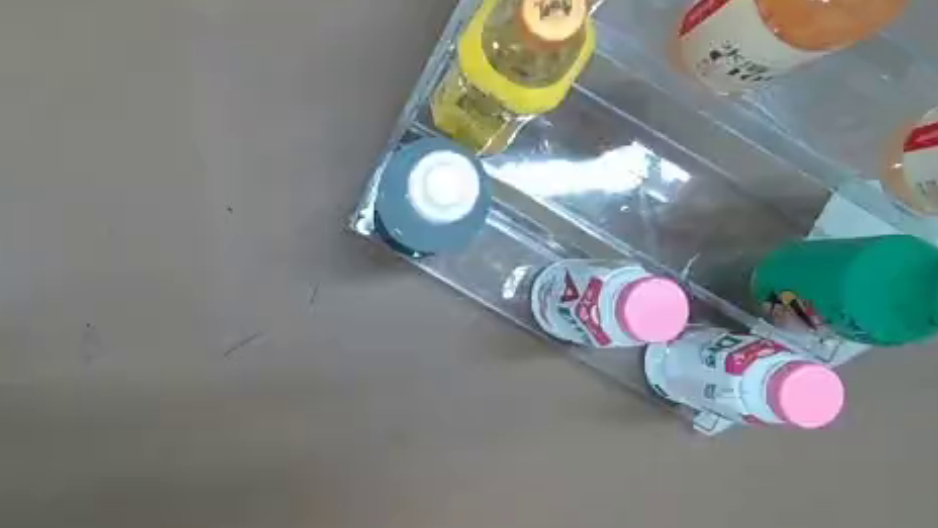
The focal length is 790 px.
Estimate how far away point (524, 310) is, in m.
0.654
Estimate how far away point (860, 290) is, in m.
0.442
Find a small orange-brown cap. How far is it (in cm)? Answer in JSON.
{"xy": [552, 9], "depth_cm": 33.8}
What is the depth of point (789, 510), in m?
0.671
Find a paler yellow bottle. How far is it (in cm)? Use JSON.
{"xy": [526, 43], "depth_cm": 35.0}
